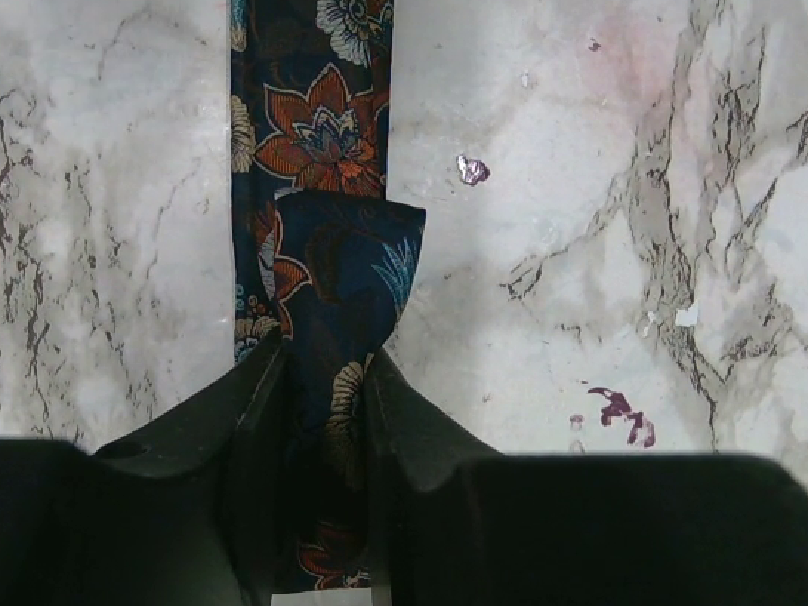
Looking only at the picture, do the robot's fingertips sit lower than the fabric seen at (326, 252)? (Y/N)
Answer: Y
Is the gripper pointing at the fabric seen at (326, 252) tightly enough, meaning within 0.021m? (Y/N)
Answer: N
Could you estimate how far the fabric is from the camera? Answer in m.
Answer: 0.121m
